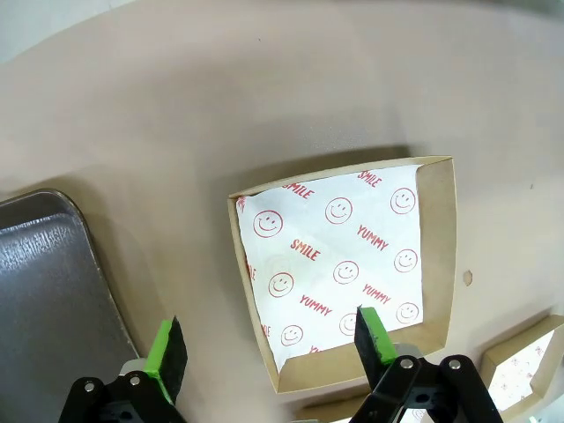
Check: the brown tray near (53, 290) nearer than 100 mm to camera?
A. Yes
B. No
B. No
camera to the spot at (300, 70) distance pls
A. 265 mm
B. 179 mm
B. 179 mm
How far from the spot at (396, 72) is the empty lined box near (343, 265)?
A. 95 mm
B. 134 mm
B. 134 mm
